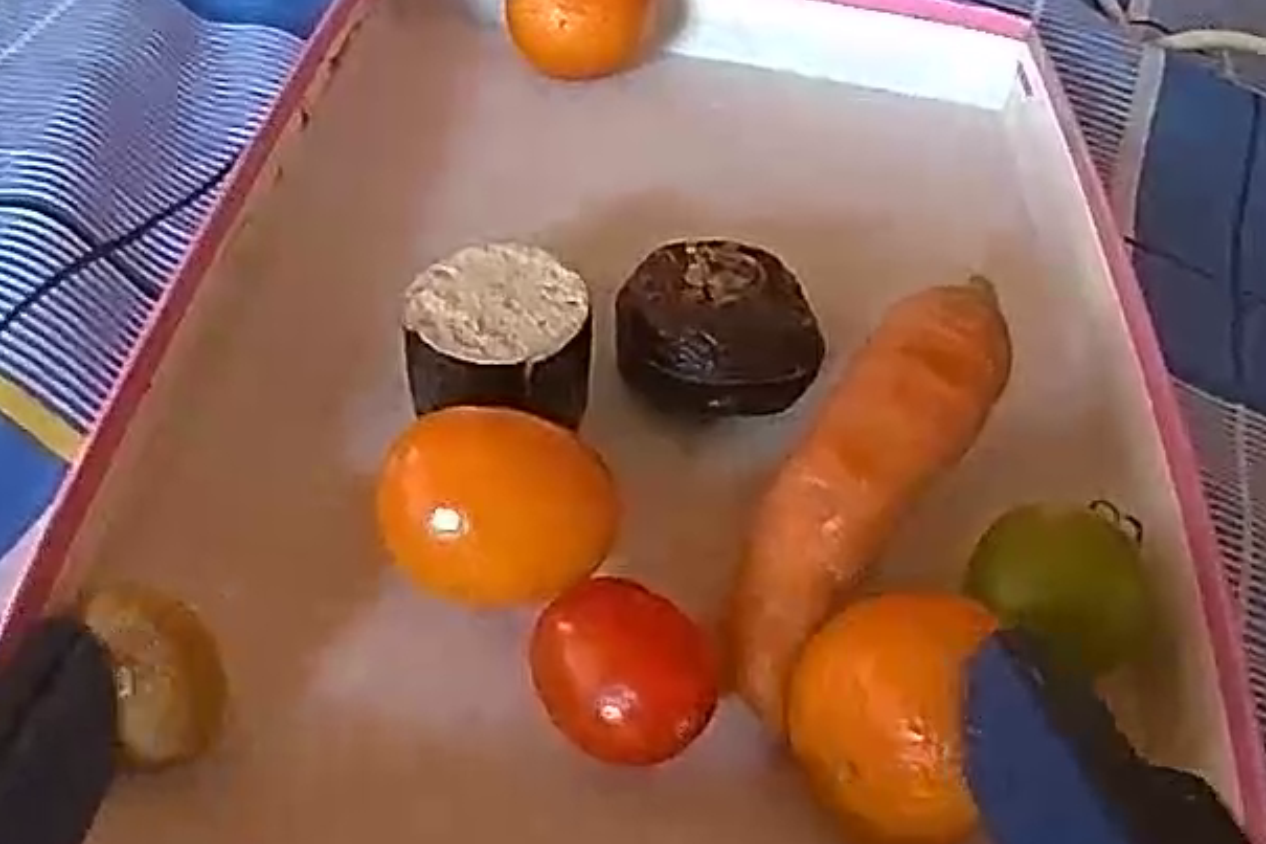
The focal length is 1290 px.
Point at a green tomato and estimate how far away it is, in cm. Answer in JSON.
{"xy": [1061, 585], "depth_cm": 19.3}
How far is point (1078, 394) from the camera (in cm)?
26.4
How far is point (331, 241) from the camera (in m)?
0.274
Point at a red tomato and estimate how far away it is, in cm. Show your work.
Location: (626, 669)
Opposite edges: (552, 602), (694, 744)
Size in the image = √((694 − 552)² + (744 − 602)²) = 201 px
Actual size ≈ 3.0 cm
Distance = focal length × actual size / size in the image = 1290 × 3.0 / 201 = 19.3 cm
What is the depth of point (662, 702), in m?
0.180
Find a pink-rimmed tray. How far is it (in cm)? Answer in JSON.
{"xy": [321, 308], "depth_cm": 25.9}
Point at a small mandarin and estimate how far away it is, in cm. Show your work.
Location: (580, 5)
Opposite edges: (505, 9), (647, 9)
Size in the image = 647 − 505 = 142 px
Actual size ≈ 3.7 cm
Distance = focal length × actual size / size in the image = 1290 × 3.7 / 142 = 33.6 cm
